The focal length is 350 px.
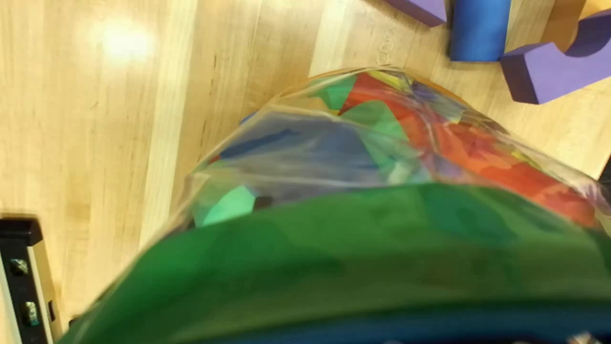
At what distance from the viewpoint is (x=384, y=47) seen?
0.989ft

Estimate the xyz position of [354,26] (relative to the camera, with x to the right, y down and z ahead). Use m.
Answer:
(0.041, -0.124, 0.298)

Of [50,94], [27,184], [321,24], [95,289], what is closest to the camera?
[321,24]

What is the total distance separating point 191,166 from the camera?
0.340 meters

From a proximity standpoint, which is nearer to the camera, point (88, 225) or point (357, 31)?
point (357, 31)

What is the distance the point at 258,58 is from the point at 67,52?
0.172m

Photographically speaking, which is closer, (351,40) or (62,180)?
(351,40)

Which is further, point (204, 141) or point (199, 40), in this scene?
point (204, 141)

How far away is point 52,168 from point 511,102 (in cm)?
43.8

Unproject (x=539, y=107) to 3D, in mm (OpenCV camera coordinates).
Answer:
(207, -57, 310)

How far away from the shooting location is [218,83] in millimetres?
317

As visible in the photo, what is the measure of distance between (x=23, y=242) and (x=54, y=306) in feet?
0.278

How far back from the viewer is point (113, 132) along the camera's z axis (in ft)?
1.094

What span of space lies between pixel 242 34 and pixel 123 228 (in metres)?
0.230

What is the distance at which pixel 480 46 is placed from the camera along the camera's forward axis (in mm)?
264

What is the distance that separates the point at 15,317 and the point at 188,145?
275mm

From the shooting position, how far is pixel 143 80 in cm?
31.8

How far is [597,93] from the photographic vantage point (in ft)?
1.000

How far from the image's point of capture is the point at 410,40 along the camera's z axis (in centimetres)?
29.9

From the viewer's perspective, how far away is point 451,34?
0.969 feet

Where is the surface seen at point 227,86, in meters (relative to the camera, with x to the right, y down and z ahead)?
(-0.071, -0.078, 0.317)

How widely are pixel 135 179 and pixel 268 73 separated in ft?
0.551

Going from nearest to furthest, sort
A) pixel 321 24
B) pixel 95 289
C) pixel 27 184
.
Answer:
1. pixel 321 24
2. pixel 27 184
3. pixel 95 289
